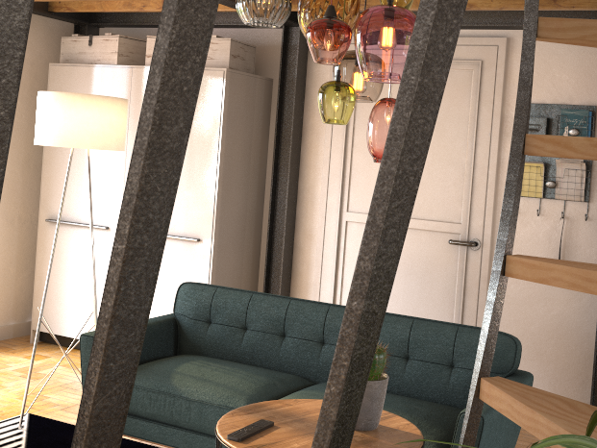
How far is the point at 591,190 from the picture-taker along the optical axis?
16.0 feet

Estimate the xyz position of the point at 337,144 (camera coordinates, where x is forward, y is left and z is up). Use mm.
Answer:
(5657, -263, 529)

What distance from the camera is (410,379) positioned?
3.89 m

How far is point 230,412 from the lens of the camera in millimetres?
2944

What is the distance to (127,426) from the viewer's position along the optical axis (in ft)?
13.1

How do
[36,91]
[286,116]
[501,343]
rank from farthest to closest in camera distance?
1. [36,91]
2. [286,116]
3. [501,343]

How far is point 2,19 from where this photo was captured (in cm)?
76

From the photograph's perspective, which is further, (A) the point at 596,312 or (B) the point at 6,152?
(A) the point at 596,312

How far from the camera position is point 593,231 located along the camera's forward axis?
4.88 meters

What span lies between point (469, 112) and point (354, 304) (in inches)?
188

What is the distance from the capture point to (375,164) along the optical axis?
555cm

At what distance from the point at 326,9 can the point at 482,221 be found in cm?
265

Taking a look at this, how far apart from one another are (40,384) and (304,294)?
174 centimetres

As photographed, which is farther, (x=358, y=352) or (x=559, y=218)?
(x=559, y=218)

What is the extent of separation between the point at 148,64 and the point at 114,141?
140 centimetres

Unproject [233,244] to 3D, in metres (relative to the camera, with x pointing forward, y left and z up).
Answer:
(5.71, 0.43, -0.13)

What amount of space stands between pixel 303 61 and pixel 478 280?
6.15 feet

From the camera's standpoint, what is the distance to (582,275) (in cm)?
142

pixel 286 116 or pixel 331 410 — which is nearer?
pixel 331 410

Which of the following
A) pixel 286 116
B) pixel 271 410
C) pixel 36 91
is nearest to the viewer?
pixel 271 410

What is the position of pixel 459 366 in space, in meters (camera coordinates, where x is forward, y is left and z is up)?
(3.80, -0.72, -0.64)

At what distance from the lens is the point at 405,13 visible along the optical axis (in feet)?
8.89

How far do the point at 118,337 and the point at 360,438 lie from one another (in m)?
2.15
